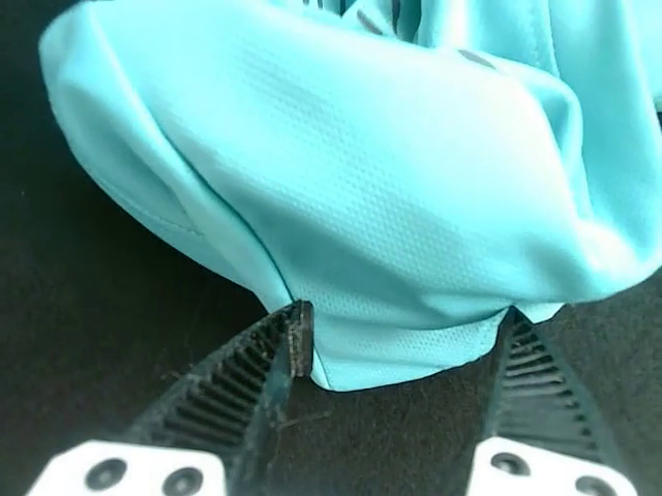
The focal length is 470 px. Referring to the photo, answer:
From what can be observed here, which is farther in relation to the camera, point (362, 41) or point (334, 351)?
point (334, 351)

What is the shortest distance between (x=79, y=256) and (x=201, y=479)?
0.398 feet

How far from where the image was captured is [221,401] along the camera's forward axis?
93 mm

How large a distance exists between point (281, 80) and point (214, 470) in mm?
80

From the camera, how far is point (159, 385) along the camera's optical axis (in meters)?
0.162

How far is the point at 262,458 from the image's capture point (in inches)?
3.70

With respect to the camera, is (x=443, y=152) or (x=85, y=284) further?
(x=85, y=284)

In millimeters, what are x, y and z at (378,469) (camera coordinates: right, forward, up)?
(18, 162, -79)

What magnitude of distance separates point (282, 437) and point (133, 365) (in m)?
0.057

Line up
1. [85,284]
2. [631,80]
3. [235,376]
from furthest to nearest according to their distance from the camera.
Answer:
[85,284]
[631,80]
[235,376]

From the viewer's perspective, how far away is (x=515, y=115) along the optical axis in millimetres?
104

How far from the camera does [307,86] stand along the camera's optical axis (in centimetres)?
10.5

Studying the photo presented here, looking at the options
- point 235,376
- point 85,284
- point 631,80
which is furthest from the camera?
point 85,284

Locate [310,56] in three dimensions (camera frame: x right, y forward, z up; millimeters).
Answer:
(-3, 105, 41)

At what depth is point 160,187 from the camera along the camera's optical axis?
0.119 m

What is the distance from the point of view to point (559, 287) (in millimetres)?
114

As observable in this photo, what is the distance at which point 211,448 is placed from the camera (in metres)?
0.083

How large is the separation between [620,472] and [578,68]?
0.109 metres

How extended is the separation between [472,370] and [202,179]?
0.115 meters

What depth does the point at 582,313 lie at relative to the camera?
17.1cm

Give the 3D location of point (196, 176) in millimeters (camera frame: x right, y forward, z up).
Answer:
(-31, 112, 16)

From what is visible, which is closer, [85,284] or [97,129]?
[97,129]

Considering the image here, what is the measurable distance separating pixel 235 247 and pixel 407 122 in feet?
0.171
